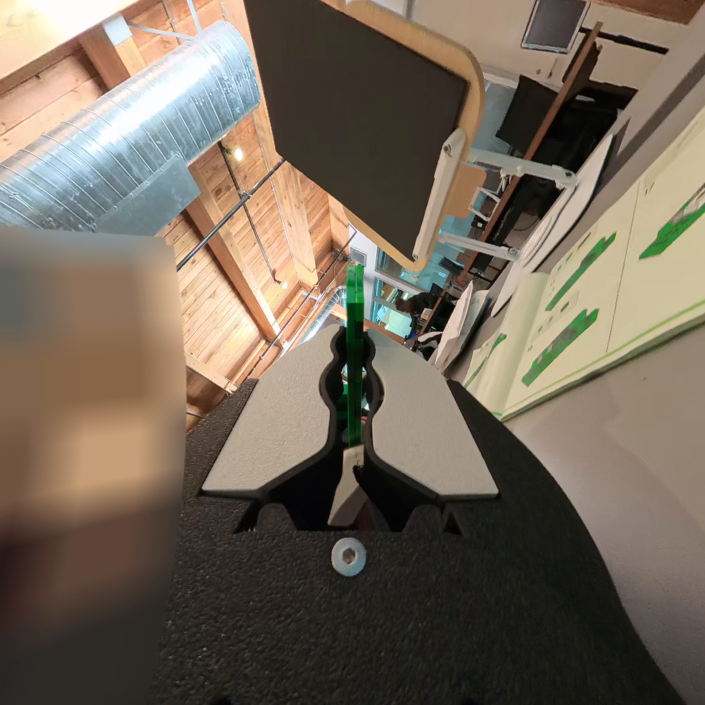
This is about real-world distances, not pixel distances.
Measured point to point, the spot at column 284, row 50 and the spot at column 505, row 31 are 3577 millimeters apart.
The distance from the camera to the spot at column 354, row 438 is 154 millimeters.
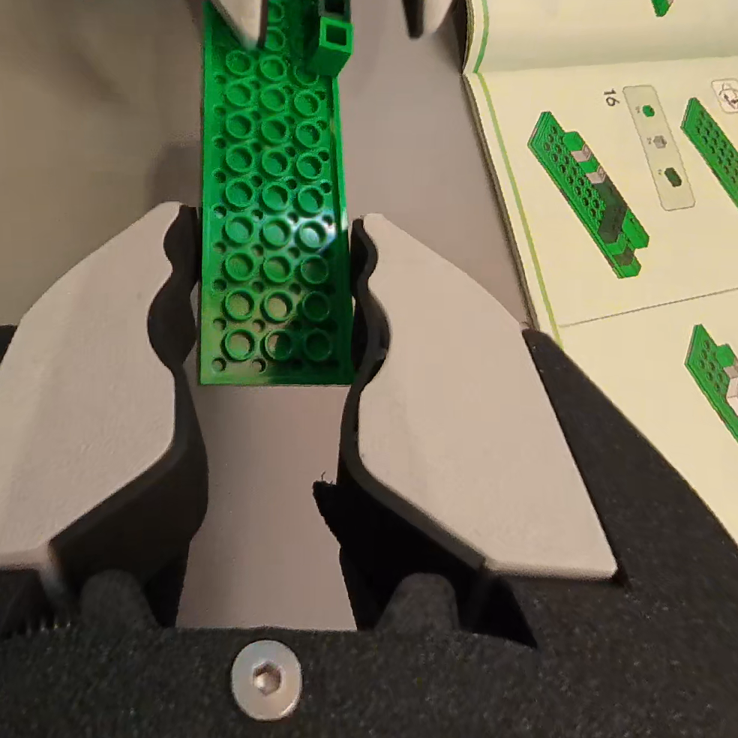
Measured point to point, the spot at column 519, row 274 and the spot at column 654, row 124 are 96 millimeters apart.
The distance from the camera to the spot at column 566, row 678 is 59 millimeters.
